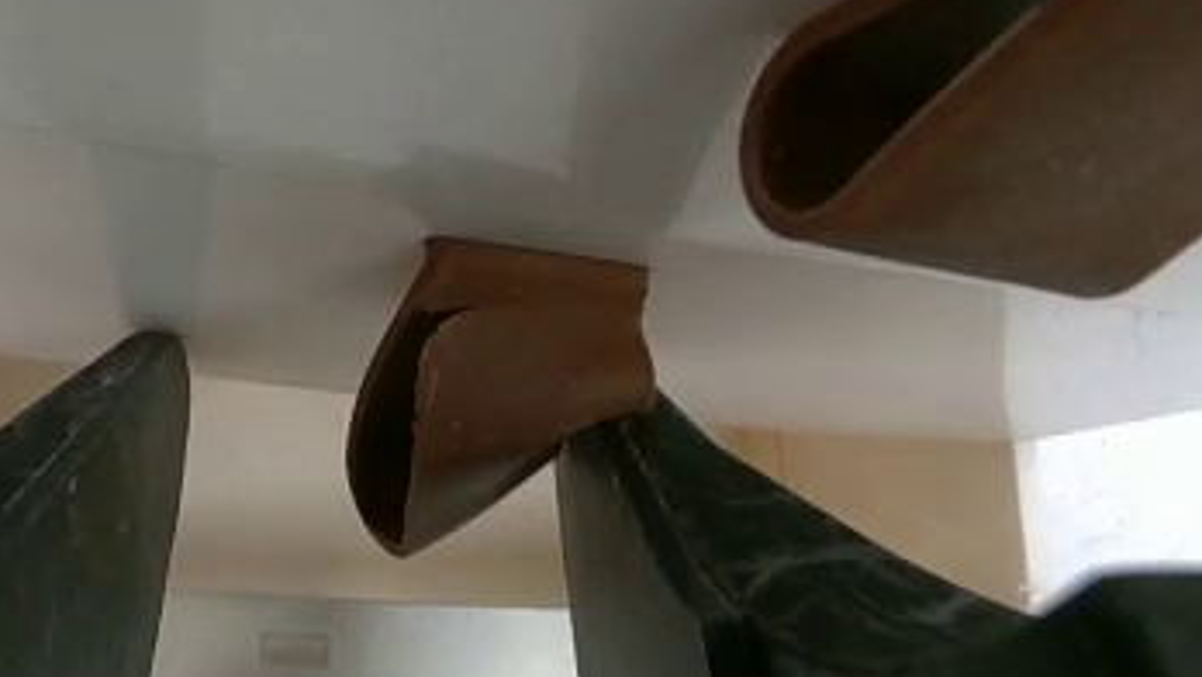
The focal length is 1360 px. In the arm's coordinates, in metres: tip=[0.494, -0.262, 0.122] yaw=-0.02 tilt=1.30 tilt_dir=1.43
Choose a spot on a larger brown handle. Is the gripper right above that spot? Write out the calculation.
Larger brown handle: pixel (1134, 12)
Spot straight below the gripper: (363, 366)
Error right in the image: about -0.004 m
Error up in the image: about -0.011 m (measured parallel to the ground, though from here the point appears above the landing spot)
Image right, in the arm's axes = (cos(yaw), sin(yaw)) = (cos(-0.02), sin(-0.02)) = (1.000, -0.020)
Image up, in the arm's axes = (-sin(yaw), cos(yaw)) = (0.020, 1.000)
Move = error right * image right + error up * image up = -0.004 * (1.000, -0.020) + (-0.011) * (0.020, 1.000) = (-0.004, -0.011) m
Target = tip + move = (0.494, -0.262) + (-0.004, -0.011) = (0.490, -0.273) m
Distance to move = sqrt((-0.004)^2 + (-0.011)^2) = 0.012 m
Lined up (within 0.02 m)? 0.012 < 0.02, so yes
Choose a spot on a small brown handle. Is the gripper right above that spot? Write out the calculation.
Small brown handle: pixel (502, 381)
Spot straight below the gripper: (363, 366)
Error right in the image: about -0.003 m
Error up in the image: about -0.012 m
Image right, in the arm's axes = (cos(yaw), sin(yaw)) = (cos(-0.02), sin(-0.02)) = (1.000, -0.020)
Image up, in the arm's axes = (-sin(yaw), cos(yaw)) = (0.020, 1.000)
Move = error right * image right + error up * image up = -0.003 * (1.000, -0.020) + (-0.012) * (0.020, 1.000) = (-0.003, -0.012) m
Target = tip + move = (0.494, -0.262) + (-0.003, -0.012) = (0.491, -0.274) m
Distance to move = sqrt((-0.003)^2 + (-0.012)^2) = 0.012 m
Lined up (within 0.02 m)? 0.012 < 0.02, so yes
